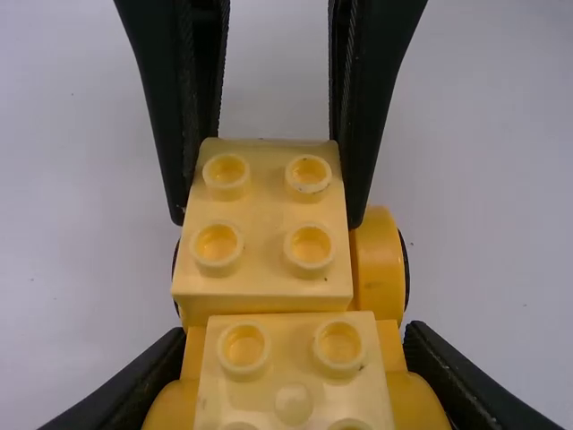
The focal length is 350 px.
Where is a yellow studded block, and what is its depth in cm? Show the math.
Position in the image: (292, 376)
Edge pixels: (201, 370), (384, 370)
Span in pixels = 384 − 201 = 183 px
Actual span ≈ 3.1 cm
Depth = focal length × actual span / span in pixels = 350 × 3.1 / 183 = 5.9 cm
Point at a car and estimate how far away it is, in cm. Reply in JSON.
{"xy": [378, 268], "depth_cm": 8.1}
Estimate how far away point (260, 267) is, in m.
0.064
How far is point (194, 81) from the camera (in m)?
0.072
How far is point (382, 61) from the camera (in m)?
0.064
